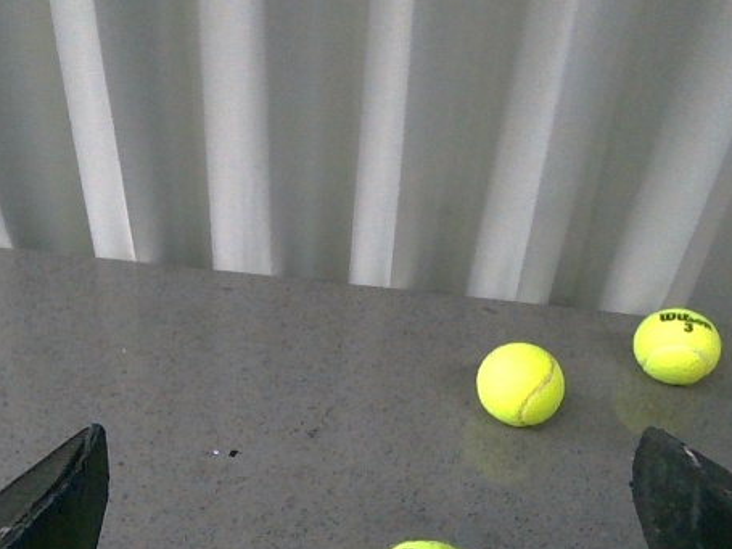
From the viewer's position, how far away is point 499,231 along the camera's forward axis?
26.72 inches

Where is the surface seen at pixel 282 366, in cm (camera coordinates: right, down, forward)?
(-7.5, 8.2, 56.9)

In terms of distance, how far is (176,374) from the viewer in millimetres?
545

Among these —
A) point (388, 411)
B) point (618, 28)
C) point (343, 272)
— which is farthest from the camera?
point (343, 272)

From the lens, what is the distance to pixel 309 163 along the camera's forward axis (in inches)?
26.12

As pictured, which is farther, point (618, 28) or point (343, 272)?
point (343, 272)

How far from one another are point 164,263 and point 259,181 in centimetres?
16.1

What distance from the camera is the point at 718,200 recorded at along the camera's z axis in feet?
2.130

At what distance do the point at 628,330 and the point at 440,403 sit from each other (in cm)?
25.4

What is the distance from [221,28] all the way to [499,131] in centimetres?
27.9

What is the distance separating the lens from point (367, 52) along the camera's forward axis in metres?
0.607

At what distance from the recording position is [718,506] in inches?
3.28

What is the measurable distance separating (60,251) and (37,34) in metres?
0.246

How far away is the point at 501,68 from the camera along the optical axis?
611 mm

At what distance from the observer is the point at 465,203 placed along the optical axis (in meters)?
0.675

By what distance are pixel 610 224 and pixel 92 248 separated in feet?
1.879

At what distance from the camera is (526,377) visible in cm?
49.7

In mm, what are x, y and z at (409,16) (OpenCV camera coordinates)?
(37, -225, 584)

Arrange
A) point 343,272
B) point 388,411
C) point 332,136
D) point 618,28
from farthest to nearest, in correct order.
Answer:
point 343,272 → point 332,136 → point 618,28 → point 388,411

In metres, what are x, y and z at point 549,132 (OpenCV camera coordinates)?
(0.168, -0.129, 0.618)

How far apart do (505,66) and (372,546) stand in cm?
43.5

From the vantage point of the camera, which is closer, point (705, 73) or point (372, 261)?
point (705, 73)

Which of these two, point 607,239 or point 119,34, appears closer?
point 119,34
